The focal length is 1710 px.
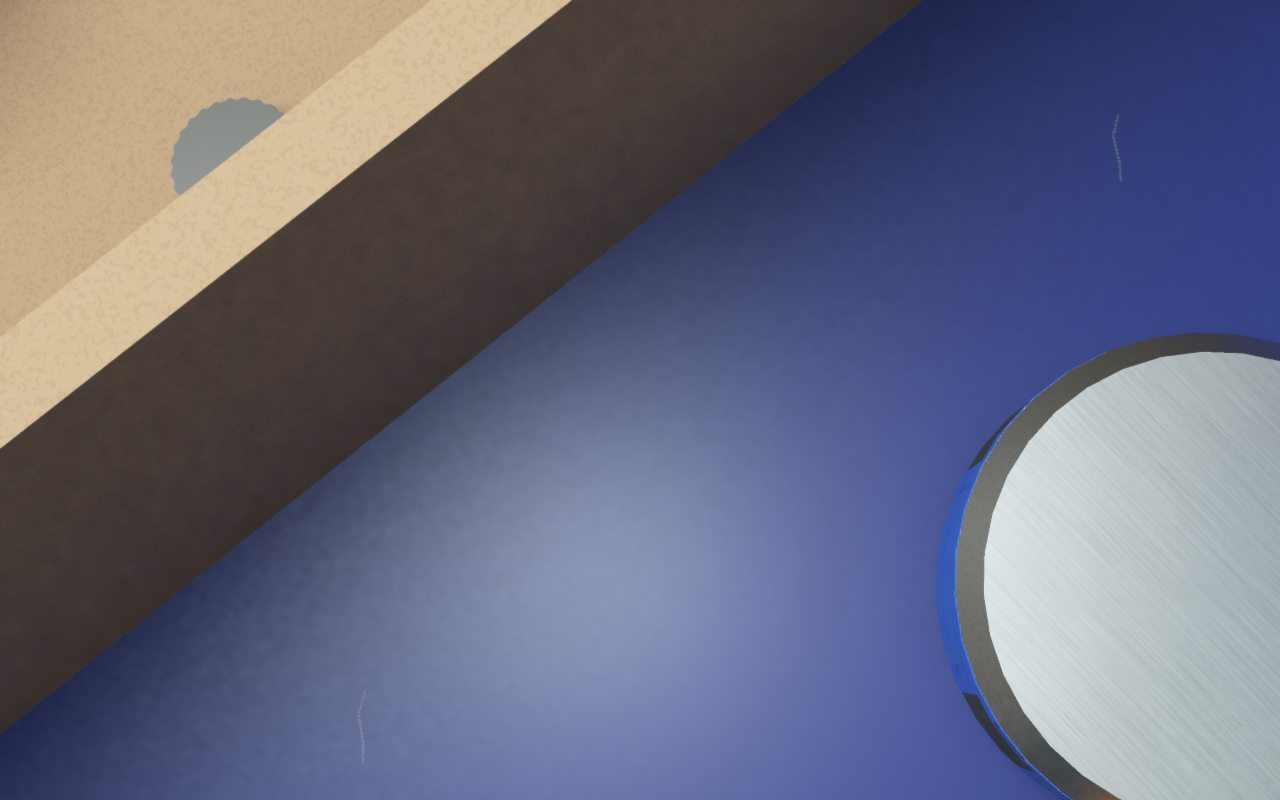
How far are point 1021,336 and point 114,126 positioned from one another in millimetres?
179

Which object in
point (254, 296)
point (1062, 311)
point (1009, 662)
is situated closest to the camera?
point (254, 296)

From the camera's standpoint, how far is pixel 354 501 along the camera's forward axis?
322 mm

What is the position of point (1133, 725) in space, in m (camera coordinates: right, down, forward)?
(0.080, 0.052, 0.275)

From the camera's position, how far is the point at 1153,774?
10.79 inches

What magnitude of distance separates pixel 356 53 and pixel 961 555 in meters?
0.151

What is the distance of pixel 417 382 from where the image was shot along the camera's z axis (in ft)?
1.024

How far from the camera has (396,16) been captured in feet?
1.091

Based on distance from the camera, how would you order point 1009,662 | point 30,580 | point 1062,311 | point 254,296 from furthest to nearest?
point 1062,311 → point 1009,662 → point 30,580 → point 254,296

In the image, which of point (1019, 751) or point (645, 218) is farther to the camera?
point (645, 218)

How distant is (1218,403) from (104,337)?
0.178 meters

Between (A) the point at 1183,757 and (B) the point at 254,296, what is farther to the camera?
(A) the point at 1183,757

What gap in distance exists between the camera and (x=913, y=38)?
0.330 m

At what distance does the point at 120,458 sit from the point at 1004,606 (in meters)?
0.141

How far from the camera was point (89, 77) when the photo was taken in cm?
33.4

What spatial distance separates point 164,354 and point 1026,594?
0.472 feet

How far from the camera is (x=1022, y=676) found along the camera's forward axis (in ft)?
0.909

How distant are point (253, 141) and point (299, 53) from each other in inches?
5.16

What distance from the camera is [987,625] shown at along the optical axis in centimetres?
27.9

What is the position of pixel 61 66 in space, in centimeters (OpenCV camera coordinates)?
(-11.3, -6.5, 33.5)

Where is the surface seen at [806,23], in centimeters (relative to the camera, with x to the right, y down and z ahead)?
(2.8, -6.4, 28.8)

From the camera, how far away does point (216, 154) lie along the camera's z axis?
0.318 metres
